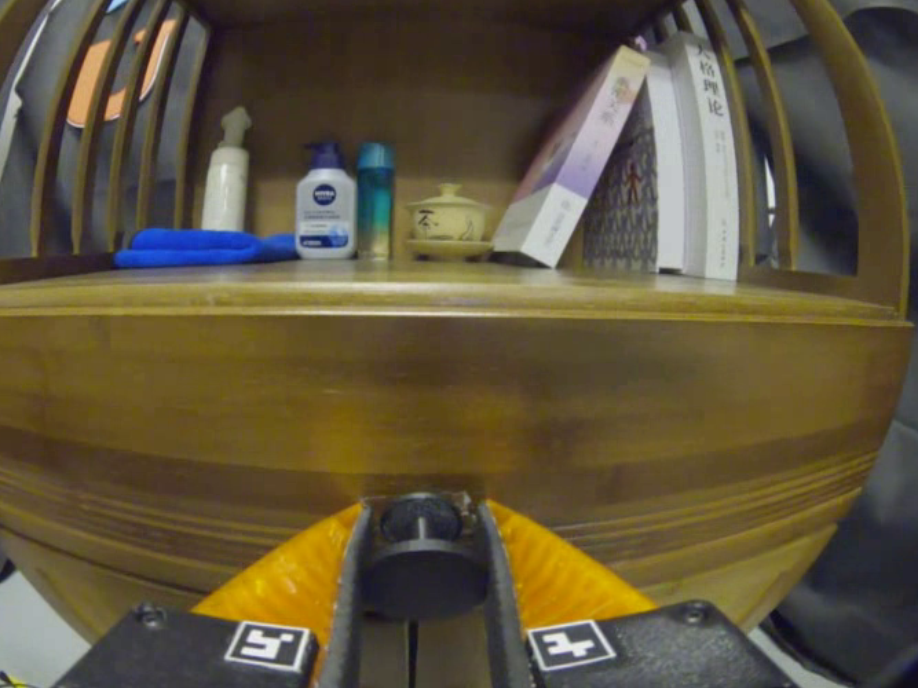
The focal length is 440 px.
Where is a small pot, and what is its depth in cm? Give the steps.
Position in the image: (446, 215)
Edge pixels: (410, 211), (487, 211)
Apparent size = 487 - 410 = 77 px
Physical size ≈ 7.0 cm
Distance = focal length * physical size / apparent size = 440 * 7.0 / 77 = 40.0 cm
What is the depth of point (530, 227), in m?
0.303
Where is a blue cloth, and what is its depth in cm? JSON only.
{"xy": [164, 249], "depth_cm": 31.1}
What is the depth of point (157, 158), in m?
0.351
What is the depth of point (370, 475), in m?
0.138
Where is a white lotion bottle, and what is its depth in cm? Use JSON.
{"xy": [226, 180], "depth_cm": 39.2}
